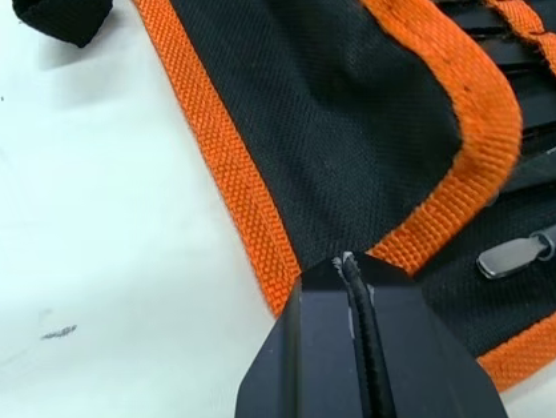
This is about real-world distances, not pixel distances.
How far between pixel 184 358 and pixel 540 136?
0.093 meters

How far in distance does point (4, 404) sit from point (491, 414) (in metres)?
0.083

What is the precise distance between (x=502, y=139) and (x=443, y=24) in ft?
0.117

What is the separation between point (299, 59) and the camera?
13.1 centimetres

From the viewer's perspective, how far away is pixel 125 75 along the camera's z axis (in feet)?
0.433

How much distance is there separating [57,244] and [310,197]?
0.054 metres

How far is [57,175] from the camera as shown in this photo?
118 millimetres

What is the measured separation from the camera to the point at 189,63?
133 millimetres

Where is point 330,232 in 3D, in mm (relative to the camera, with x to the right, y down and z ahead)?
(11, 5, 107)

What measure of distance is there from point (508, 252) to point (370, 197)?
0.098 ft

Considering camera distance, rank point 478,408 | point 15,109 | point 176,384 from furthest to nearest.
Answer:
point 15,109 > point 176,384 > point 478,408

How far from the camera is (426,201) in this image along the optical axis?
0.106 m

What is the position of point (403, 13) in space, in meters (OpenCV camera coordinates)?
(0.030, -0.046, 0.124)

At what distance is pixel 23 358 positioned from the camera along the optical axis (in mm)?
98

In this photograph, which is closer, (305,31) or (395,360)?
(395,360)

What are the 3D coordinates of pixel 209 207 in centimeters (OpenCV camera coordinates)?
(-1.5, 0.0, 11.4)

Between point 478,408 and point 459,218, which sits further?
point 459,218

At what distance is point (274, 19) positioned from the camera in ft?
0.455

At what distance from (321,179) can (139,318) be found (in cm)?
4.8

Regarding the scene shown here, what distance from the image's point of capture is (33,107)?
0.128 metres

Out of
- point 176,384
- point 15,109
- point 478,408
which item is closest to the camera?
point 478,408

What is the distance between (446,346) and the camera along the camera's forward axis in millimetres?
68

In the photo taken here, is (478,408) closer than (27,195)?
Yes
